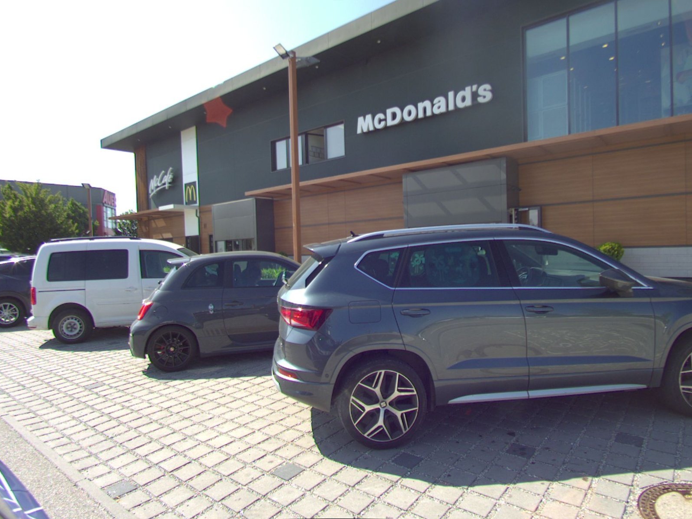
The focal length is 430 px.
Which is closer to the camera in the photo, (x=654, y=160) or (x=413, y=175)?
(x=654, y=160)

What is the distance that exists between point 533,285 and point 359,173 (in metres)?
12.8

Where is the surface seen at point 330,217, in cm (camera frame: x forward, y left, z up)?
(1878, 67, 177)

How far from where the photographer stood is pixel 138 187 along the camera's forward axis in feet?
97.8

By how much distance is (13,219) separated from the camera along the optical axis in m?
27.9

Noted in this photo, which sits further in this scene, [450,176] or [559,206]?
[450,176]

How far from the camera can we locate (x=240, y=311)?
5.60 m

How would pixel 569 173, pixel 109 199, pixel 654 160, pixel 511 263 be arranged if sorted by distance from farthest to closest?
pixel 109 199 → pixel 569 173 → pixel 654 160 → pixel 511 263

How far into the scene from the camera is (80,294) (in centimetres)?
751

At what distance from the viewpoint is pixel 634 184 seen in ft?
38.8

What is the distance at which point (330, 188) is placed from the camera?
732 inches

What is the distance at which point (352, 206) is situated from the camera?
18.0 meters

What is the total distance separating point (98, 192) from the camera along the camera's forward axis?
67182 mm

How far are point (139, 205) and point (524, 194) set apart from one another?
25798mm

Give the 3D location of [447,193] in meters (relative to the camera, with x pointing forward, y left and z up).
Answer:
(14.03, -3.28, 2.08)

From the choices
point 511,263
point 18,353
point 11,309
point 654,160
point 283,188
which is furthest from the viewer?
point 283,188

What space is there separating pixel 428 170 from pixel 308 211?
6.86m

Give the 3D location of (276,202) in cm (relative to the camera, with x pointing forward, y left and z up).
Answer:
(2095, 341, 270)

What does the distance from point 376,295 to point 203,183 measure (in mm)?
23702

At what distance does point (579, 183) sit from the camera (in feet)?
41.5

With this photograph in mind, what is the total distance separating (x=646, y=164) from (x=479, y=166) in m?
4.29

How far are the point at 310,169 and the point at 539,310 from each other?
17.1m

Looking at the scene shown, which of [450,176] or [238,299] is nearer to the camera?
[238,299]
